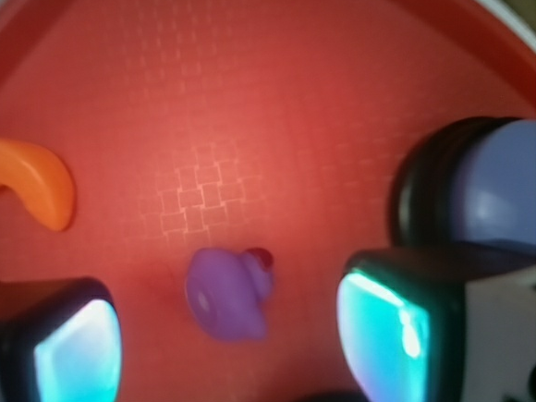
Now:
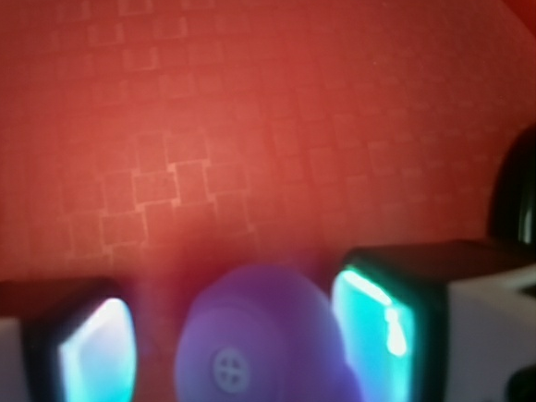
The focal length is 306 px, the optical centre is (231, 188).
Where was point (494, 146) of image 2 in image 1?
[395, 147]
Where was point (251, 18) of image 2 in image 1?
[224, 77]
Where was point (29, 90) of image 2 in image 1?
[97, 129]
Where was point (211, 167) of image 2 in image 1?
[200, 169]
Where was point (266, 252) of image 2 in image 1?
[232, 218]
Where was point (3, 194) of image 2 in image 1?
[85, 187]
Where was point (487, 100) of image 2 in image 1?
[391, 115]
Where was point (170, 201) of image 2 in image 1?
[177, 189]
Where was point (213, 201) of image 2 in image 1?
[201, 188]
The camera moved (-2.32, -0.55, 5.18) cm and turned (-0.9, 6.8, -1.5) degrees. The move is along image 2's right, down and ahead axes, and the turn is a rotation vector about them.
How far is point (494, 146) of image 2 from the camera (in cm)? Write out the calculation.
Same point in image 1: (395, 147)
Lens distortion: too large to triangulate
Depth ≈ 8.5 cm
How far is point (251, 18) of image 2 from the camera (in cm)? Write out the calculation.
Same point in image 1: (224, 77)
Lens distortion: small
Without the rotation = (224, 77) rotated by (0.9, -6.8, 1.5) degrees = (190, 70)
Parallax in x = 190 − 251 = -61 px
Pixels from centre = 190 − 231 = -41 px
Depth = (focal length × move right − pixels from centre × move ahead) ÷ parallax = (306 × (-2.32) − (-41) × 5.18) ÷ (-61) = (-709.92 − (-212.38)) ÷ (-61) = -497.54 ÷ (-61) = 8.2 cm
